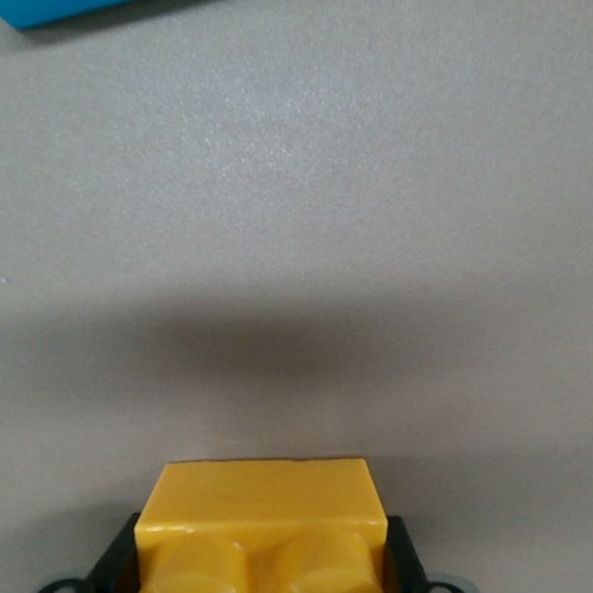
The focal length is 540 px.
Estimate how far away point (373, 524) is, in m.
0.132
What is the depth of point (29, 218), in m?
0.146
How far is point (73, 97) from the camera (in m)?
0.141
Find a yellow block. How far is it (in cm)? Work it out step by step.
Location: (251, 544)
Endpoints: (139, 560), (381, 560)
Apparent size = 381 − 139 = 242 px
Real size ≈ 6.0 cm
Distance from the camera = focal length × real size ÷ apparent size = 540 × 6.0 ÷ 242 = 13.4 cm
